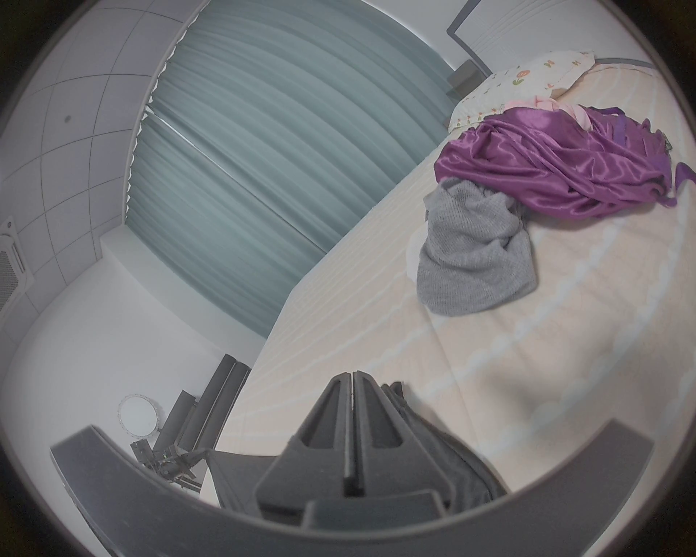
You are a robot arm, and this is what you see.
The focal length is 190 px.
The surface at (348,366) lies at roughly 296 mm from the camera.
The surface at (490,190) lies at roughly 169 mm from the camera.
The surface at (512,234) lies at roughly 156 mm from the camera.
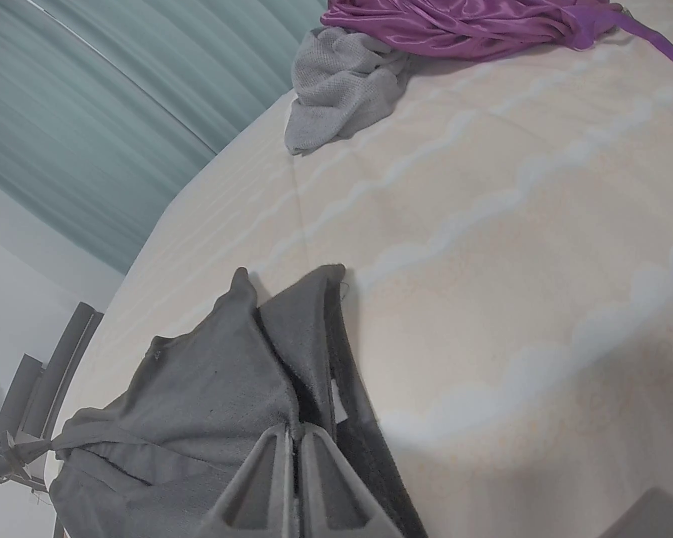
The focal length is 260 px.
The surface at (275,409) lies at roughly 90 mm from the camera.
The surface at (452,338) lies at roughly 97 mm from the camera.
The surface at (354,158) lies at roughly 229 mm from the camera.
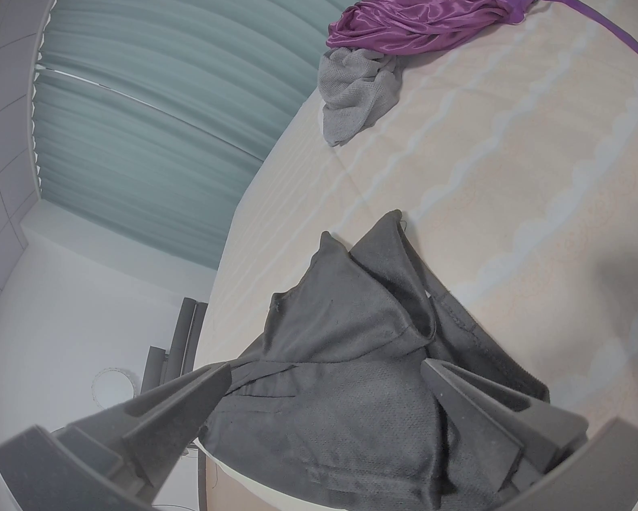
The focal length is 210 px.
The surface at (364,126) lies at roughly 290 mm from the camera.
The surface at (393,369) lies at roughly 121 mm from the camera.
The surface at (166,296) lies at roughly 2030 mm from the camera.
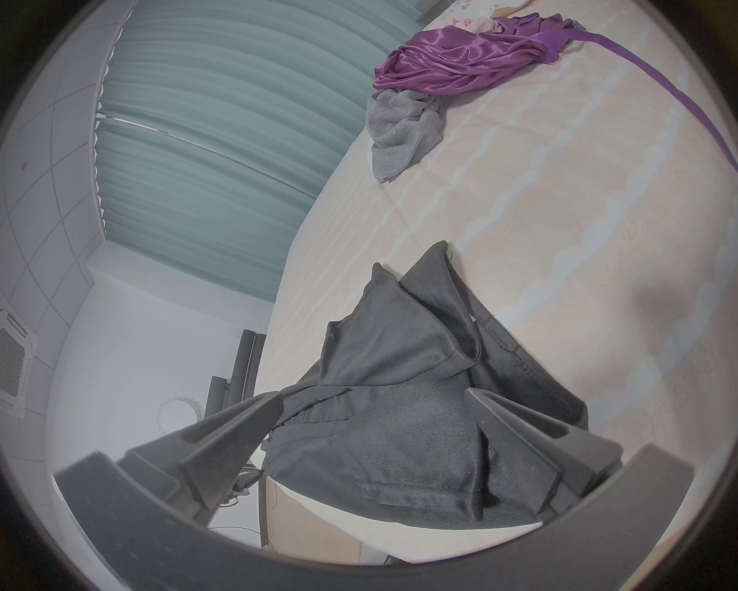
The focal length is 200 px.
The surface at (477,318) lies at roughly 129 mm from the camera.
The surface at (323,277) lies at roughly 440 mm from the camera.
The surface at (522,380) lies at roughly 90 mm from the camera.
